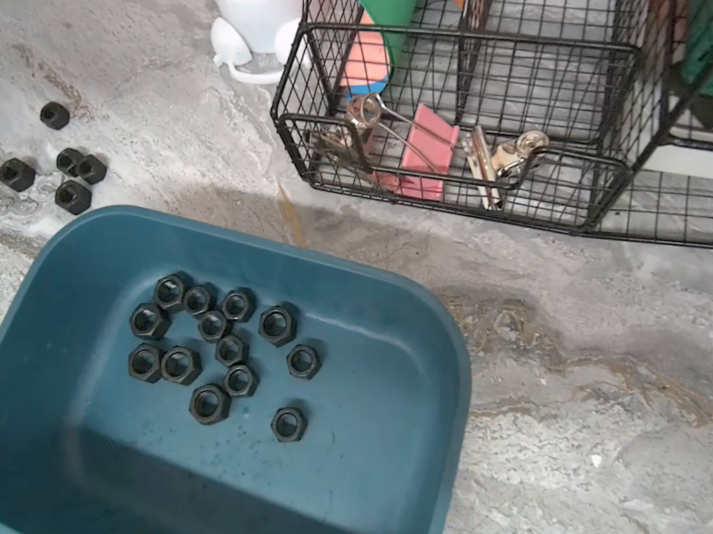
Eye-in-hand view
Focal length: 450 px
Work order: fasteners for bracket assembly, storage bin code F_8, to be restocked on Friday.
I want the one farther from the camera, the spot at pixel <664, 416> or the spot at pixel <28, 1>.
The spot at pixel <28, 1>

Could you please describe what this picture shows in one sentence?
A blue plastic tub holding dark hex nuts sits on a grey marbled surface, with a few more nuts beside it and a black wire rack holding clips and other small items nearby.

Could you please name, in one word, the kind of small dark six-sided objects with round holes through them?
Nuts

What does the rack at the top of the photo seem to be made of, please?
Black metal wire

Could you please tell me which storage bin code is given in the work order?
F_8

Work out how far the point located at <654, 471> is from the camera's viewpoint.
228 millimeters

